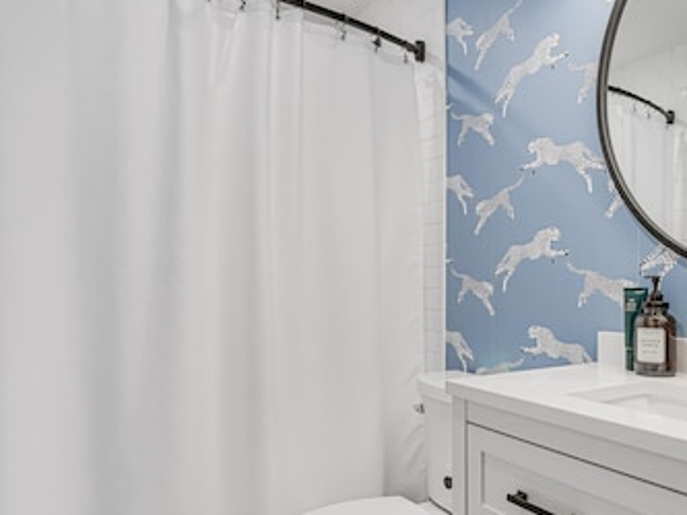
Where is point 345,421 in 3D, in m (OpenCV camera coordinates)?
(0.02, 0.54, 1.83)

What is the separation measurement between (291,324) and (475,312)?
602mm

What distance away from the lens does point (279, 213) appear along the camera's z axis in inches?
71.2

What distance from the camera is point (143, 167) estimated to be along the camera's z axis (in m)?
1.66

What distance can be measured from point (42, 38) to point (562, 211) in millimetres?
1417

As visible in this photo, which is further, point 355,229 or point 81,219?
point 355,229

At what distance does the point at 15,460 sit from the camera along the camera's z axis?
1496 mm

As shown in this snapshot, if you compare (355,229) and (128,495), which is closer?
(128,495)

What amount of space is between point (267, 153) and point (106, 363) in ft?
2.43

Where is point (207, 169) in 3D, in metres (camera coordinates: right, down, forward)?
(-0.37, -0.25, 1.72)

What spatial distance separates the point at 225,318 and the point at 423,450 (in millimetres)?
821

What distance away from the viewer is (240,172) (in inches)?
69.5

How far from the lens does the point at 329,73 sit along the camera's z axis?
191cm

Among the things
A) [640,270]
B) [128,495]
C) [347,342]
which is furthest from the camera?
[347,342]

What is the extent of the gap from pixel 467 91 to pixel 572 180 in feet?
1.97

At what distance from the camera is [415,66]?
2.10 metres

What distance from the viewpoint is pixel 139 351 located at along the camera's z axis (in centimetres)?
162

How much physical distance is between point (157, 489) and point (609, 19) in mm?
1711

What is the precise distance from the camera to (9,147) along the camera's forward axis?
155 centimetres

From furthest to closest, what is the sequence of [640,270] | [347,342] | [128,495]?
[347,342]
[128,495]
[640,270]

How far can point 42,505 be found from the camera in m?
1.51

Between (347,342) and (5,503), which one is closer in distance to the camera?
(5,503)

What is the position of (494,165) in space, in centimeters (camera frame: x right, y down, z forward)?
(49, -29, 178)
